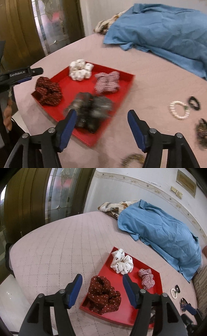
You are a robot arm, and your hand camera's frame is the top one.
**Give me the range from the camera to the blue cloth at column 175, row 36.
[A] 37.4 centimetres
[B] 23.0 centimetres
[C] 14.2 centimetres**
A

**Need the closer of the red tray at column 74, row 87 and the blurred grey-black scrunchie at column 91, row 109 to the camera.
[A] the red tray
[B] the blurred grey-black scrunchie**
B

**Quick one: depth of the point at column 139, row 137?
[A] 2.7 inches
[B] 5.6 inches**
A

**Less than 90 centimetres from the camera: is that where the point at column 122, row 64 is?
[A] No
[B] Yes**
B

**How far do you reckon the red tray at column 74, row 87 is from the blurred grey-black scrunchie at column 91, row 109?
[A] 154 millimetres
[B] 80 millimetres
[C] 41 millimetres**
A

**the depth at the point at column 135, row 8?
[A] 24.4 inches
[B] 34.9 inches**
A

